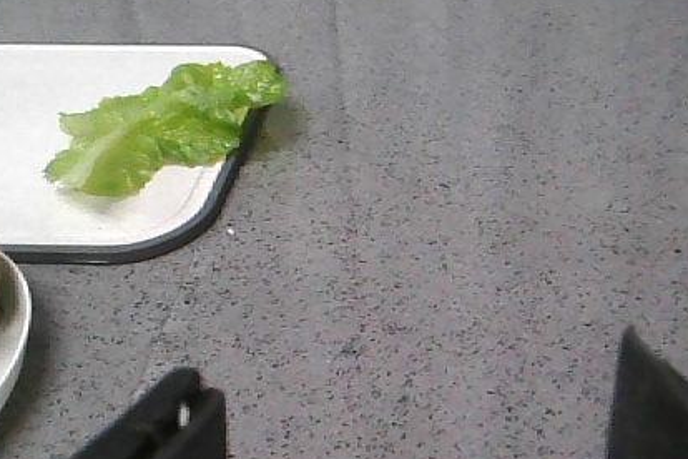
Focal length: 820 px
Current distance from fingertips to the lettuce at pixel (186, 120)?
=> It measures 15.3 inches.
